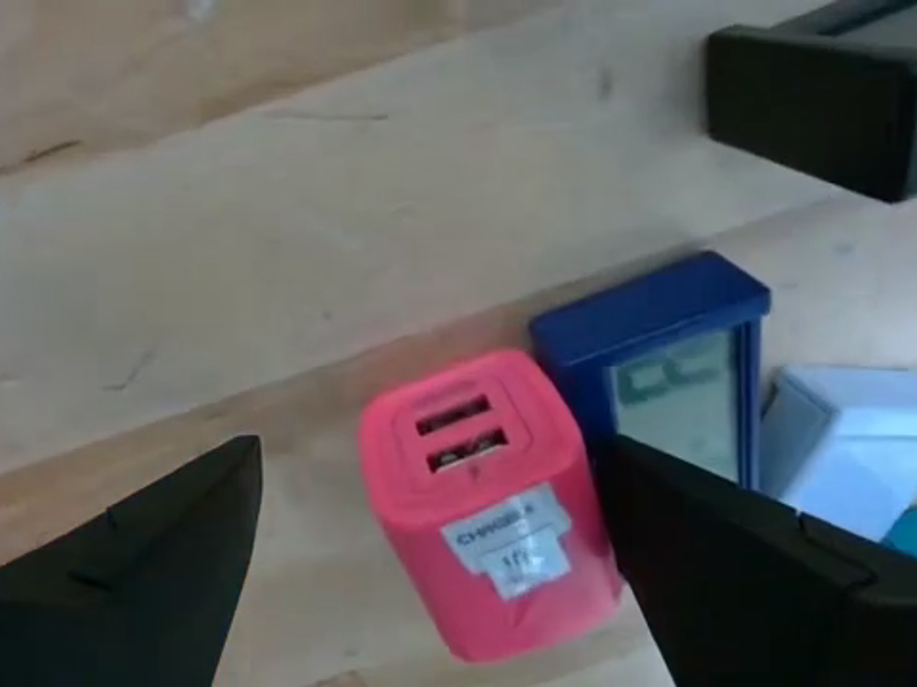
If a sideways scanning beam hits the black block at (851, 96) after the pink block at (488, 506), is it travelling toward the right or left?
Answer:
right
Turn this photo 90° to the right: does the black block at (851, 96) end up below or above the pink block at (488, 506)?
Answer:
below
Would the white block at (858, 439) lead if the black block at (851, 96) and the white block at (858, 439) got reeled in toward the camera together?
Answer:
no
If this photo were converted to a disparity image with closer points shown lighter, which would be darker, the white block at (858, 439) or the black block at (851, 96)?
Answer:
the white block
